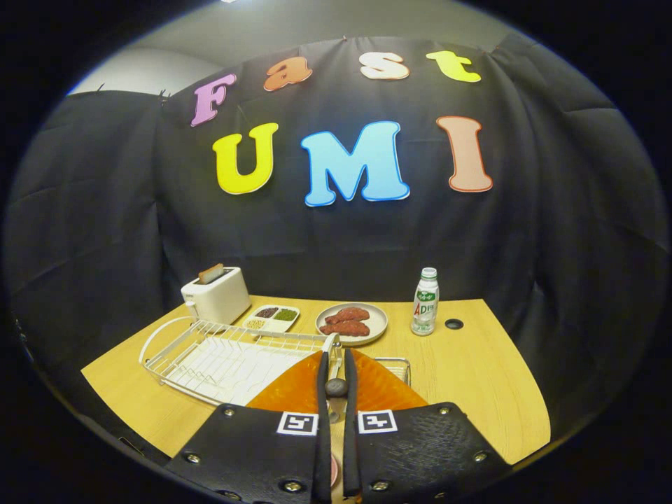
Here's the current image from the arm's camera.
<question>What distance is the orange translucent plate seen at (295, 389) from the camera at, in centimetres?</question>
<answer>8.3 centimetres</answer>
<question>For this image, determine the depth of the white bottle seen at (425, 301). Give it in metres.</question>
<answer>0.502 metres</answer>
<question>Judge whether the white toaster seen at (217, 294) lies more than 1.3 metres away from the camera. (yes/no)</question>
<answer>no</answer>
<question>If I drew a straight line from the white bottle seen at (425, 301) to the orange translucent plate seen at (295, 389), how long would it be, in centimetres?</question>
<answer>48.3 centimetres</answer>
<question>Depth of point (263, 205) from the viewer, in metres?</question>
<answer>0.820 metres</answer>
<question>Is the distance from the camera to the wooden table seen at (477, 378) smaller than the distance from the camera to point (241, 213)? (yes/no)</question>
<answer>yes</answer>
